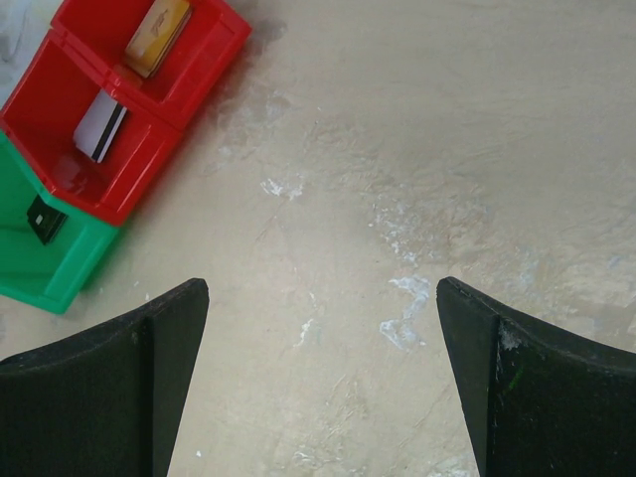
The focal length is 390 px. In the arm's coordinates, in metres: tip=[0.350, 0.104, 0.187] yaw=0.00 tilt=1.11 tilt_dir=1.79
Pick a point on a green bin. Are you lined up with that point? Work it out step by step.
Green bin: at (41, 275)
Spot straight below the gripper: (412, 298)
Offset right in the picture ≈ -0.405 m
Offset up in the picture ≈ 0.029 m
Picture right, in the arm's axes = (cos(yaw), sin(yaw)) = (cos(0.00), sin(0.00)) = (1.000, 0.000)
Picture up, in the arm's axes = (-sin(yaw), cos(yaw)) = (0.000, 1.000)
Move = offset right × picture right + offset up × picture up = -0.405 × (1.000, 0.000) + 0.029 × (0.000, 1.000) = (-0.405, 0.029) m
Goal = tip + move = (0.350, 0.104) + (-0.405, 0.029) = (-0.055, 0.133) m
Length of the move = √((-0.405)² + 0.029²) = 0.406 m
Lined up (within 0.02 m)? 0.406 ≥ 0.02, so no
